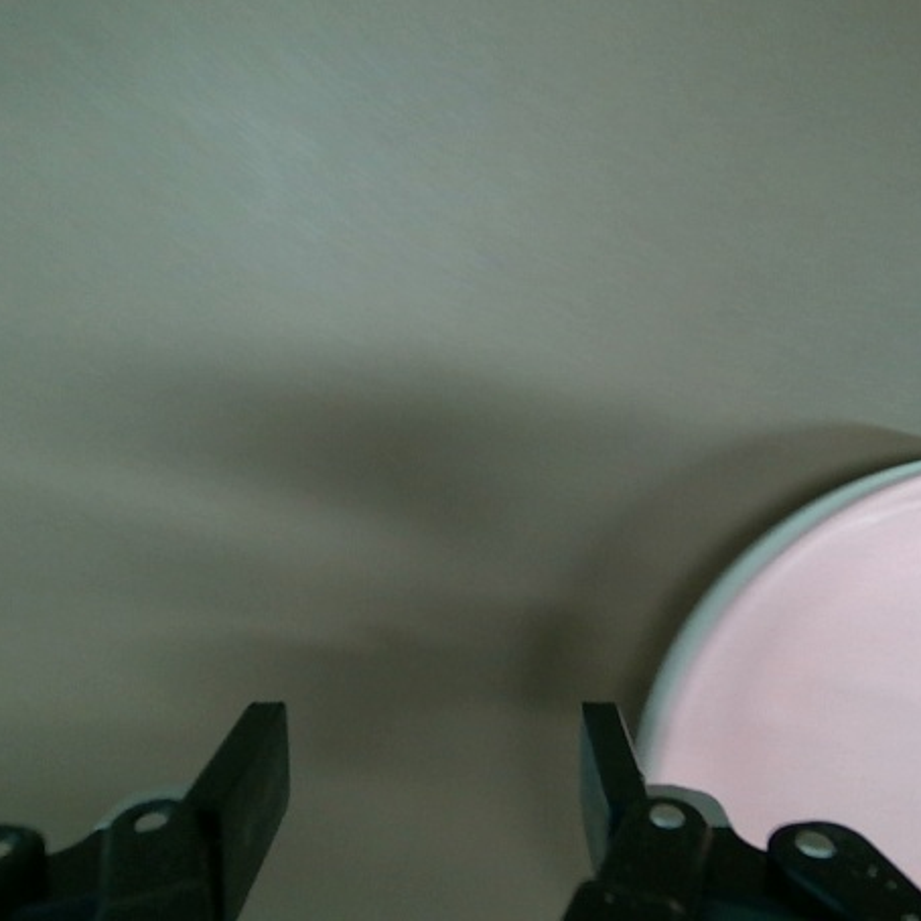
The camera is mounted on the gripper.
Q: State the lateral offset of the pink plate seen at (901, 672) with respect to the gripper tips. [millimeters] Use a full sentence.
A: The sideways correction needed to align the end effector with the pink plate is 144 mm right.
Q: What's the forward offset of the pink plate from the fingertips along the tool axis in millimeters? Use a full sentence.
A: The approach depth from the fingertips to the pink plate is about 83 mm.
